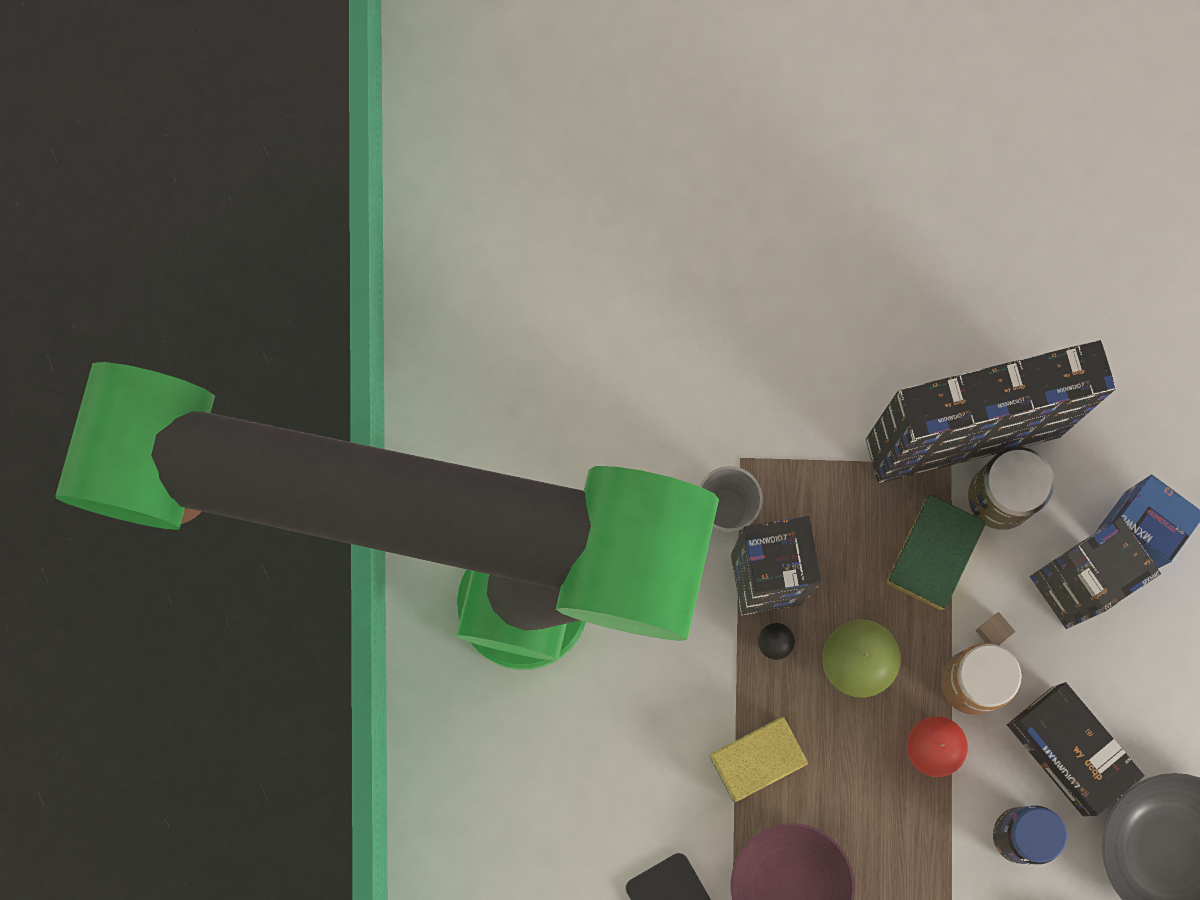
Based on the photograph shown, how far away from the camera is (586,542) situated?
171.8 centimetres

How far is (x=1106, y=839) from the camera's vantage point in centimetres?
229.4

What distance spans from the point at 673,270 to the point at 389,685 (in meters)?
0.559

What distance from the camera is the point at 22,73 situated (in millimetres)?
3464

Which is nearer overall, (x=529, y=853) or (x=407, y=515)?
(x=407, y=515)

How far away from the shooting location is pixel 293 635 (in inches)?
130.09

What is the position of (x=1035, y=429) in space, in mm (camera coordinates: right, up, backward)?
(459, 22, -2281)

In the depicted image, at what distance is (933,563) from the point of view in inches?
92.36

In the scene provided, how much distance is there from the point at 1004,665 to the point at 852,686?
161mm

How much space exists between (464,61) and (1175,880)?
1198mm

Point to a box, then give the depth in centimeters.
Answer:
(1156, 518), 226.6 centimeters

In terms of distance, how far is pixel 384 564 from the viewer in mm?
2363

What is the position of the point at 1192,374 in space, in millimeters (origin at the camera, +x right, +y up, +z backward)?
(661, 84, -2415)

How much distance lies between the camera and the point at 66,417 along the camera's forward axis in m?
3.364

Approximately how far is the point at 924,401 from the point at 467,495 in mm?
585

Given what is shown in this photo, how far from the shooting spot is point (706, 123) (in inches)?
97.07

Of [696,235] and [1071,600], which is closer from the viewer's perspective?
[1071,600]

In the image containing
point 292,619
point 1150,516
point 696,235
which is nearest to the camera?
point 1150,516
